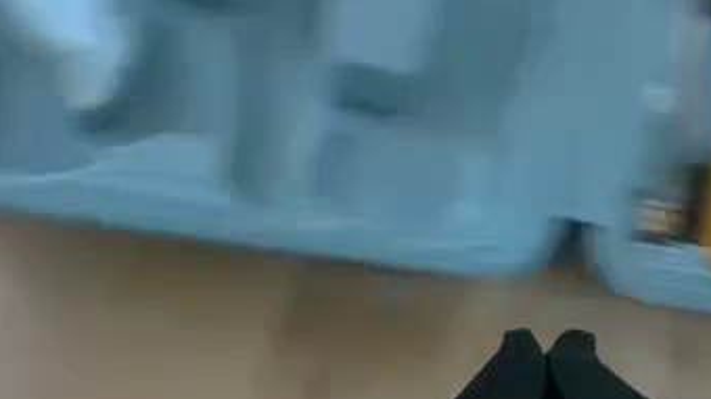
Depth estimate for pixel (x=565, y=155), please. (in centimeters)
12.9 centimeters
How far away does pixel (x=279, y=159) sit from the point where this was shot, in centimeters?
12.4 centimeters
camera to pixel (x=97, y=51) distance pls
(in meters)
0.121 meters
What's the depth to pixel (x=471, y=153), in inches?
5.1 inches
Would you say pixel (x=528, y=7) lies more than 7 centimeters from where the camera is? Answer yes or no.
Yes
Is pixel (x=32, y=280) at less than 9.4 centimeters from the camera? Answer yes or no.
No
